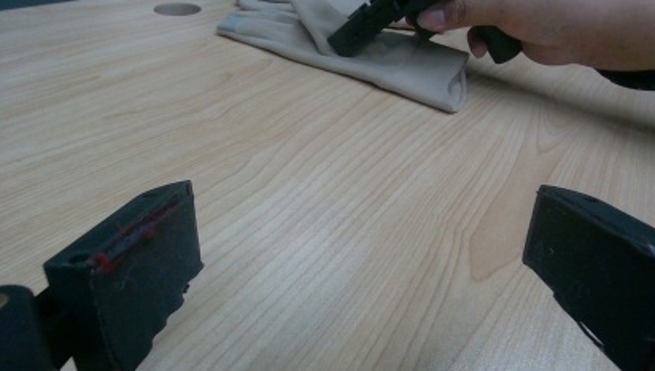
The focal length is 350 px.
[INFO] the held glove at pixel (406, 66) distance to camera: 29.2 centimetres
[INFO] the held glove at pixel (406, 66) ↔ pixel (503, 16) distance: 7.8 centimetres
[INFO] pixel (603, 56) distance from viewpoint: 23.9 centimetres
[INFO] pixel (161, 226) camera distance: 7.0 centimetres
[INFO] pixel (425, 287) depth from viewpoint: 14.4 centimetres
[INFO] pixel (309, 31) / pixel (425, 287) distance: 25.0 centimetres
